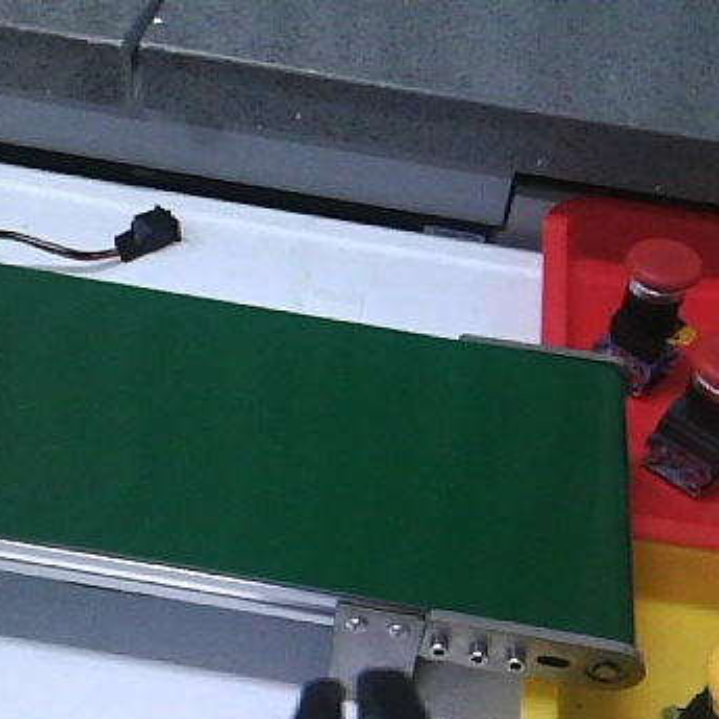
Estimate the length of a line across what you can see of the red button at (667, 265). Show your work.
Real span ≈ 3.5 cm
Opposite edges: (628, 265), (701, 265)
Span in the image = 701 - 628 = 73 px
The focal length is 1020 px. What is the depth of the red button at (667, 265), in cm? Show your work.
Distance from the camera = focal length · real span / span in the image = 1020 · 3.5 / 73 = 48.9 cm
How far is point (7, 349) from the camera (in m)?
0.443
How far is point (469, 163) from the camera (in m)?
0.596
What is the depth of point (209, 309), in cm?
46.9
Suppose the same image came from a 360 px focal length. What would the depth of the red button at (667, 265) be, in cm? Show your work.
Distance from the camera = focal length · real span / span in the image = 360 · 3.5 / 73 = 17.3 cm
